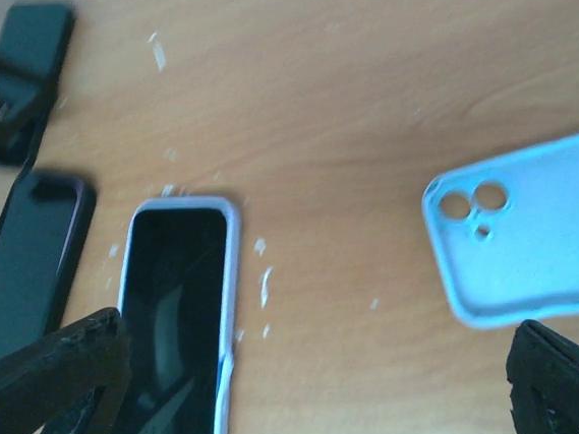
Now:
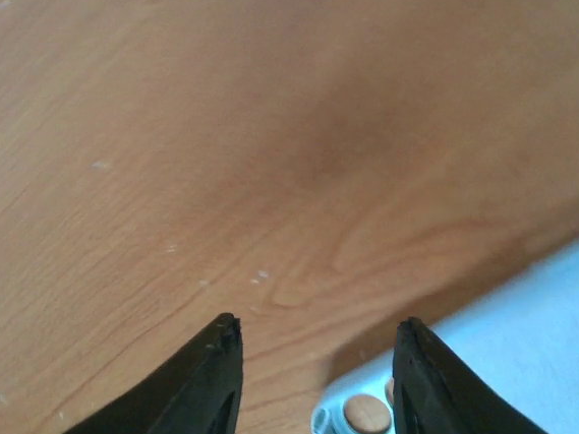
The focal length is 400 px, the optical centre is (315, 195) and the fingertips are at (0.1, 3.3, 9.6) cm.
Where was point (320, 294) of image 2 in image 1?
[451, 130]
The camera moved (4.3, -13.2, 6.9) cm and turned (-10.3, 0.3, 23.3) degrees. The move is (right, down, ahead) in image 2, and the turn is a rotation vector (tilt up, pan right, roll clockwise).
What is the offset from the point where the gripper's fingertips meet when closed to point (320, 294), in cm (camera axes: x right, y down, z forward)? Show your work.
In image 1: (451, 130)
Lens distortion: small
Corrected for the turn = (451, 130) rotated by (10.3, -0.3, -23.3) degrees = (403, 3)
Shift in y = 3 - 294 = -291 px
Pixels from centre = 3 - 195 = -192 px
Depth = (focal length * move down - pixels from centre * move ahead) / shift = (400 * (-13.2) - (-192) * 6.9) / (-291) = (-5280 - (-1324.8)) / (-291) = -3955.2 / (-291) = 13.6 cm
Right of the camera = (x - centre x) * depth / focal length = (320 - 315) * 13.6 / 400 = 0.2 cm
Down from the camera = (y - centre y) * depth / focal length = (294 - 195) * 13.6 / 400 = 3.4 cm
Offset = (right, down, depth) - fingertips = (0.2, 3.4, 13.6) - (0.1, 3.3, 9.6) = (0.1, 0.1, 4.0) cm
Would the fingertips close on that exact spot? no
